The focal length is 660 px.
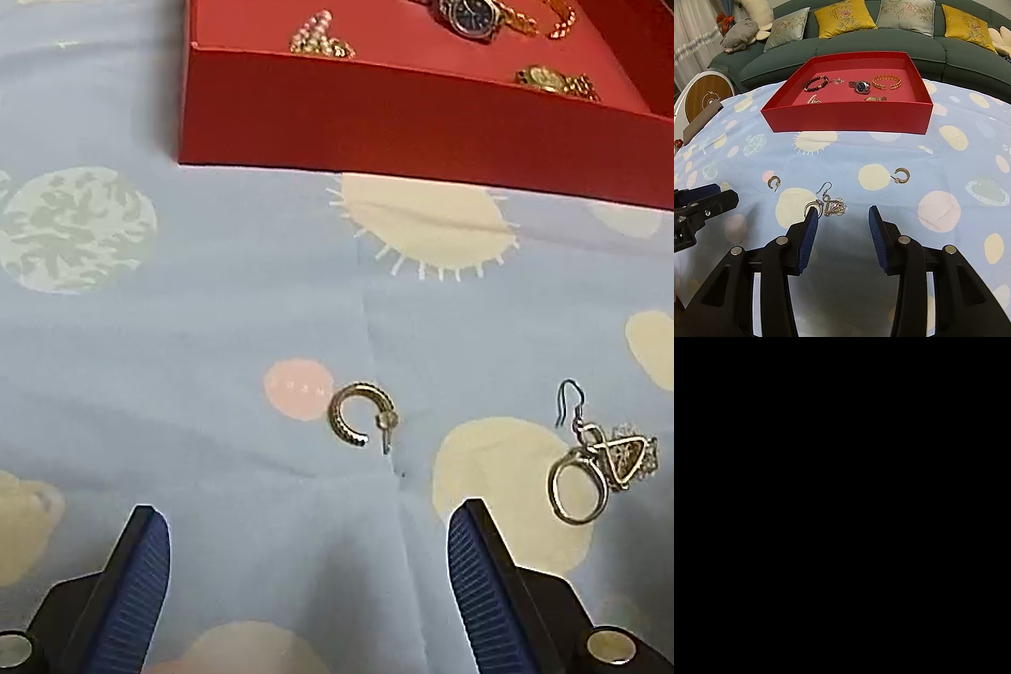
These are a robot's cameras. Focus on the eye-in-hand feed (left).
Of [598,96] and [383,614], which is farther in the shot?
[598,96]

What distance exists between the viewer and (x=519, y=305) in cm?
21.6

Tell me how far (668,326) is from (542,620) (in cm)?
18.0

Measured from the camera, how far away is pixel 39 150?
20.4cm

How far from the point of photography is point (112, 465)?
15.8cm

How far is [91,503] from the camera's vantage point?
0.15 meters

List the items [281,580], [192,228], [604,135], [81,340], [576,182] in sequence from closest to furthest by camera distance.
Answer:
[281,580] < [81,340] < [192,228] < [604,135] < [576,182]

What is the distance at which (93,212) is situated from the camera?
196 millimetres

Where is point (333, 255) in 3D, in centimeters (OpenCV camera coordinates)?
(-0.1, -2.6, 20.8)

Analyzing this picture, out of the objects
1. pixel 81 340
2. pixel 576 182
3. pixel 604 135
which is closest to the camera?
pixel 81 340

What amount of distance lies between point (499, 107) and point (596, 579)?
15.1cm

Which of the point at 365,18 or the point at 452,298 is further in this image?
the point at 365,18

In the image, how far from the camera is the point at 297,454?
172 mm

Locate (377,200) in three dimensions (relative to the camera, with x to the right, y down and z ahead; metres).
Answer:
(0.014, -0.047, 0.224)

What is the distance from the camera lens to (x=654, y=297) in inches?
9.27

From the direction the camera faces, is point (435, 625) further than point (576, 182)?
No

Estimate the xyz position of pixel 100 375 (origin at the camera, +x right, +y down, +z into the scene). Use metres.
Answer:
(-0.063, 0.010, 0.170)

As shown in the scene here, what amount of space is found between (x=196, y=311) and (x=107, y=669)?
4.72 inches

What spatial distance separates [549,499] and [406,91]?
13.0 centimetres

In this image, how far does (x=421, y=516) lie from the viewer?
0.17 m

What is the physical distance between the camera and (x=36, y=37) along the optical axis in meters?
0.23

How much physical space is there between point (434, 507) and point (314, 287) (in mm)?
74

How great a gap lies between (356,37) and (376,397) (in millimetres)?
176
